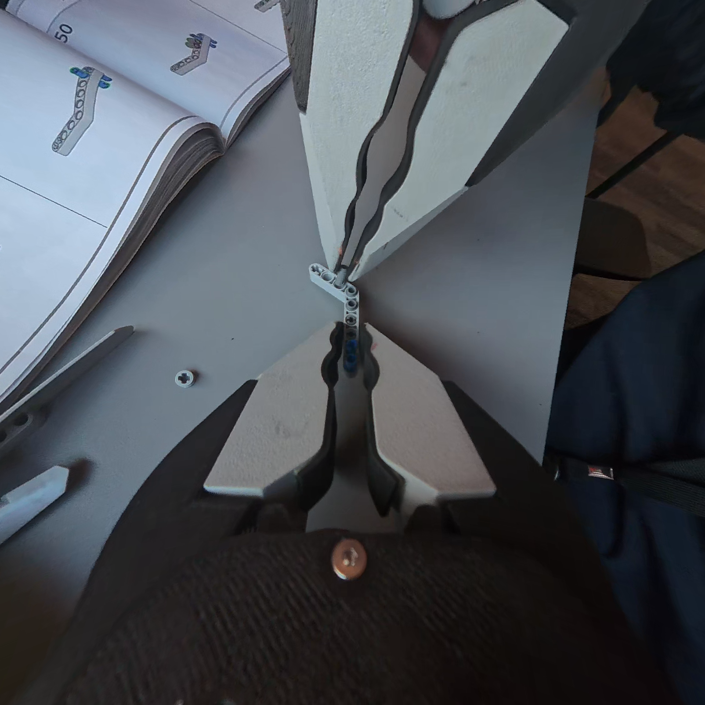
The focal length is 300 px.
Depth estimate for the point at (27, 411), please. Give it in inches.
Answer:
4.4
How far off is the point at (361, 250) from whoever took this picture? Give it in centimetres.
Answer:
12.6
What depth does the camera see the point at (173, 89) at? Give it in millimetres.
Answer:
165
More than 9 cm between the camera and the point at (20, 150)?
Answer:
yes
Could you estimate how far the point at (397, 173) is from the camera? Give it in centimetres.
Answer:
11.2
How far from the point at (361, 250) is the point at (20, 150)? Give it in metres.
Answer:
0.156
